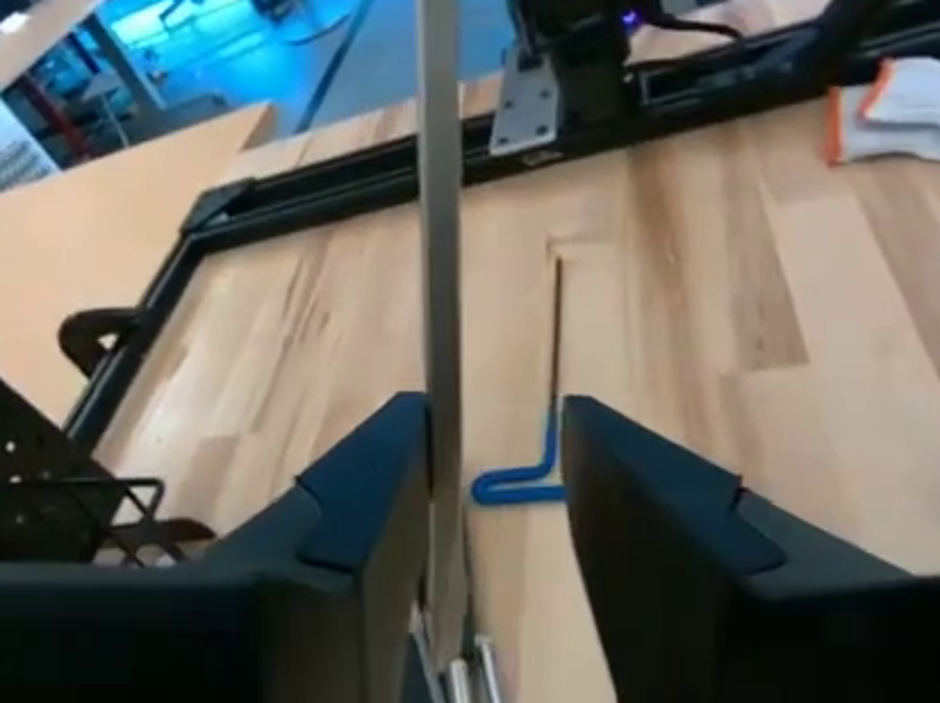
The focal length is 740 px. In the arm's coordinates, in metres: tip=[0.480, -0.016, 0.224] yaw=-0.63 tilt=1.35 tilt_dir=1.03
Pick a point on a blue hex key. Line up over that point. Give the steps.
Blue hex key: pixel (536, 481)
Going straight down, the gripper lands: below the image
Offset right in the image ≈ -0.037 m
Offset up in the image ≈ 0.164 m
Image right, in the arm's axes = (cos(yaw), sin(yaw)) = (cos(-0.63), sin(-0.63)) = (0.808, -0.589)
Image up, in the arm's axes = (-sin(yaw), cos(yaw)) = (0.589, 0.808)
Move = offset right * image right + offset up * image up = -0.037 * (0.808, -0.589) + 0.164 * (0.589, 0.808) = (0.067, 0.154) m
Target = tip + move = (0.480, -0.016) + (0.067, 0.154) = (0.547, 0.138) m
Distance to move = sqrt(0.067^2 + 0.154^2) = 0.168 m
Lined up to begin with (within 0.02 m)? 0.168 >= 0.02, so no
